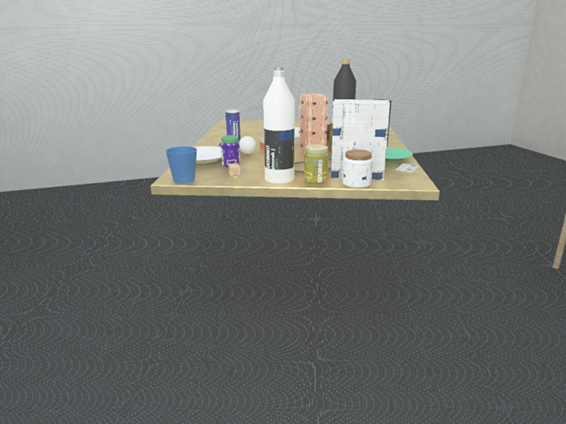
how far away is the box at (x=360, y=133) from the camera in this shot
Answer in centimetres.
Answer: 131
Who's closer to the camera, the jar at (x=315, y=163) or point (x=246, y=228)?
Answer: jar at (x=315, y=163)
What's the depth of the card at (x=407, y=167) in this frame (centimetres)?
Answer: 147
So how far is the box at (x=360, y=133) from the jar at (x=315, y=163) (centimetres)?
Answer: 16
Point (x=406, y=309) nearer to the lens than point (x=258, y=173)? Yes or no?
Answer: no
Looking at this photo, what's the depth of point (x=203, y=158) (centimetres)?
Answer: 157
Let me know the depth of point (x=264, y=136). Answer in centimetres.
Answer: 130
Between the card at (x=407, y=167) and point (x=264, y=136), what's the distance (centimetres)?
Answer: 49
